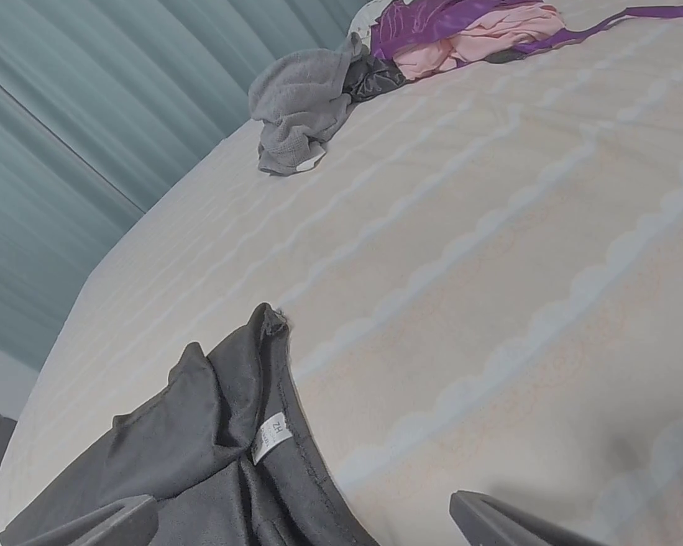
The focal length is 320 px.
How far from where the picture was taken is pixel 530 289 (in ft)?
0.516

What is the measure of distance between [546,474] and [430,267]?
0.132m

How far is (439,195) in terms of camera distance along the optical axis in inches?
9.72

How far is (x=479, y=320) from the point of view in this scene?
6.34 inches

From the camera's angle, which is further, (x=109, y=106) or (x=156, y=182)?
(x=156, y=182)

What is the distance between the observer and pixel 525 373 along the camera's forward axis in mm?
130

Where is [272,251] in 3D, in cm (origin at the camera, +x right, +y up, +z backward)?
(-6.9, 2.3, -32.4)

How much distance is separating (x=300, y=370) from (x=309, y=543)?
0.105 meters

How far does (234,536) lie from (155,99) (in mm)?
1696

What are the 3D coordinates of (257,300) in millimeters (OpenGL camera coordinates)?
(-74, -23, -279)

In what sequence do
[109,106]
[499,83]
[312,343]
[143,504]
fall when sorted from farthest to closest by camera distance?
[109,106], [499,83], [312,343], [143,504]

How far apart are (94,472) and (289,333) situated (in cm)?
23.0

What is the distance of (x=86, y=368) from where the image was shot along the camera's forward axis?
0.454 m

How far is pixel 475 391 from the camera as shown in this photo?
0.136 meters

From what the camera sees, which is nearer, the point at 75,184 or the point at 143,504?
the point at 143,504

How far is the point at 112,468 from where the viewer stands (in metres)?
0.197

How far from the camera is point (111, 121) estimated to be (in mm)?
1251

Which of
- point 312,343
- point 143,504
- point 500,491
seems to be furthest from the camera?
point 312,343

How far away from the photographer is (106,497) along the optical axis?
0.170 m

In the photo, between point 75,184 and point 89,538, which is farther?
point 75,184

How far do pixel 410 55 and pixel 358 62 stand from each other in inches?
4.14

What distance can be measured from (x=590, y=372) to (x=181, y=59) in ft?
5.590

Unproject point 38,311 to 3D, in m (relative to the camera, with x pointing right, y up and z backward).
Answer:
(-1.976, -0.157, -1.556)
